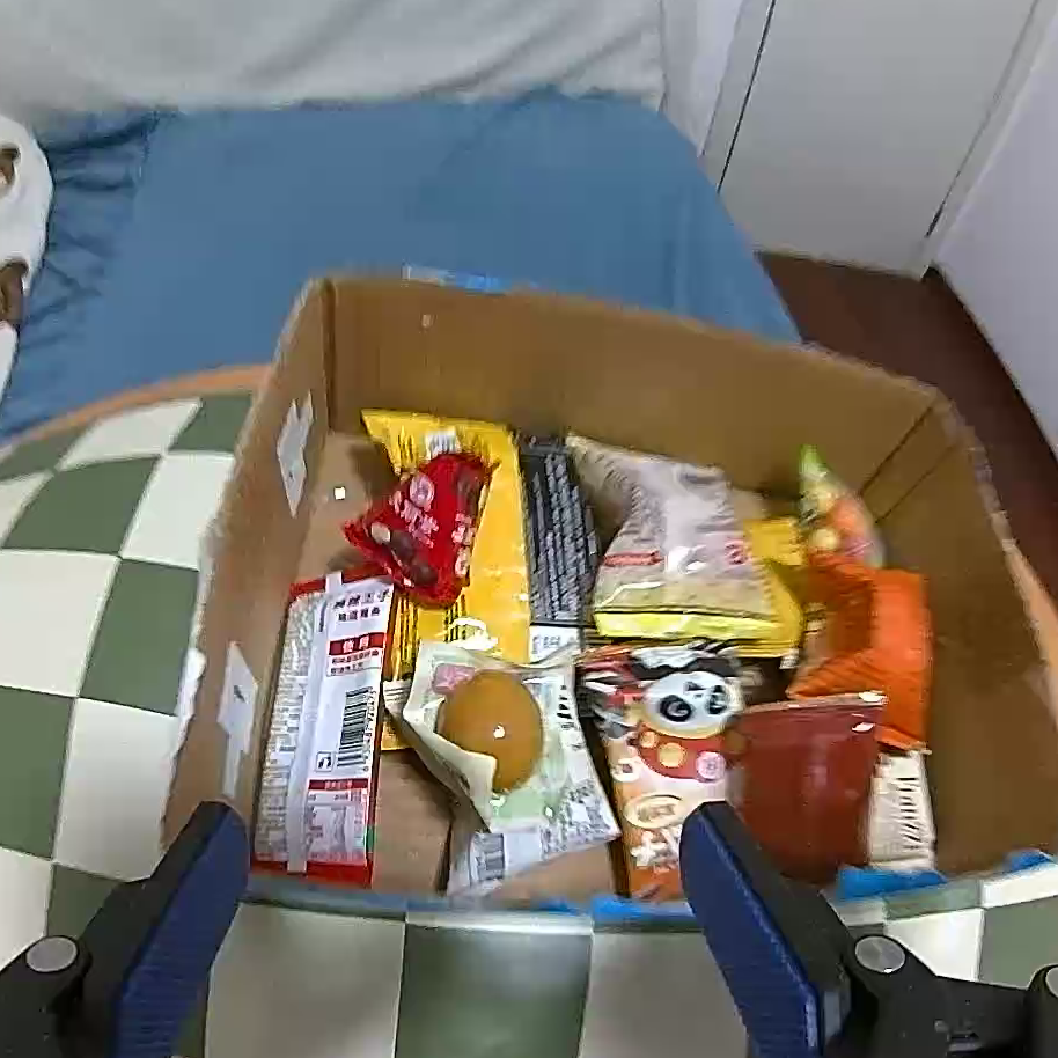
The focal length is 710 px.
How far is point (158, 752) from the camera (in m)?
0.279
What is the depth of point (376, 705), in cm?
27.1
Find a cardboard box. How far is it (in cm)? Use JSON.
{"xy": [619, 344], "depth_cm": 30.7}
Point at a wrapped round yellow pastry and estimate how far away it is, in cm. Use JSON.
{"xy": [489, 728], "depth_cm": 24.5}
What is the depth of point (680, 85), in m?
1.238
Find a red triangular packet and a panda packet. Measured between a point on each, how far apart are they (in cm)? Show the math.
Red triangular packet: at (428, 529), depth ≈ 27.1 cm
Panda packet: at (671, 749), depth ≈ 28.7 cm
Offset across the image ≈ 13.5 cm
Depth offset = 28.7 - 27.1 = 1.6 cm
Total distance = √(offset across the image² + depth offset²) = √(13.5² + 1.6²) = 13.6 cm
